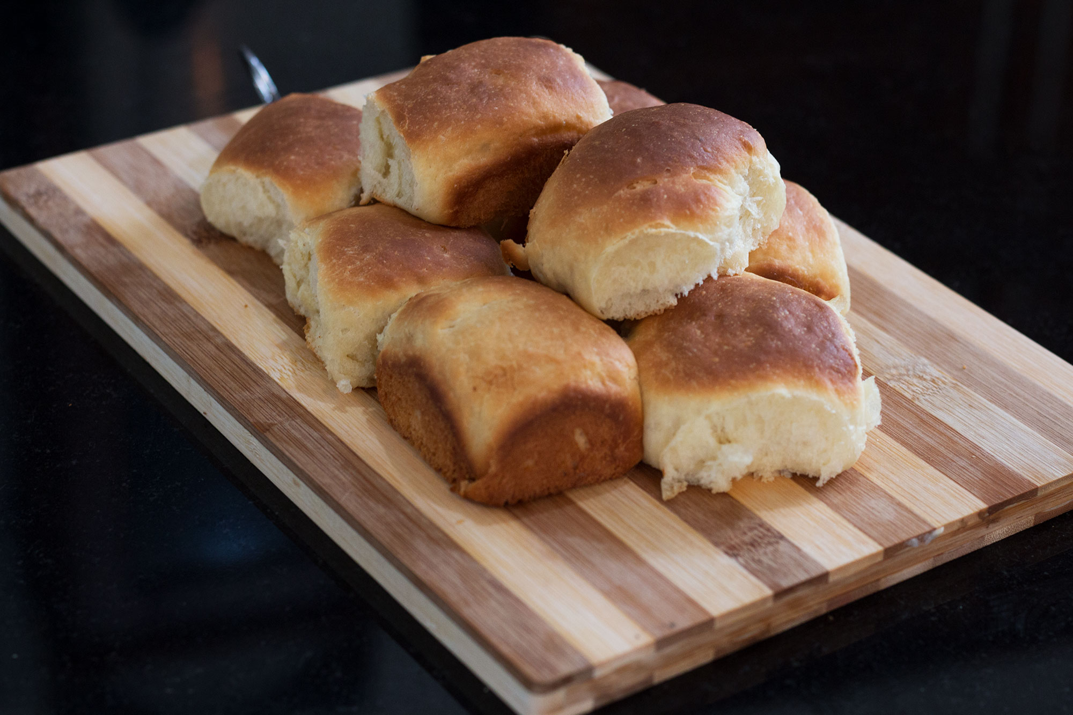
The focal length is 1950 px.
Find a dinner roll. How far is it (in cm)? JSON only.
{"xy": [652, 209], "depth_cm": 54.2}
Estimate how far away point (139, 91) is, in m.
0.81
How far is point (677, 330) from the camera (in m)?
0.55
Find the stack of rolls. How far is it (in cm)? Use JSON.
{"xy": [588, 263], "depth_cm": 54.9}
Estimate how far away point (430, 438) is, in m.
0.55
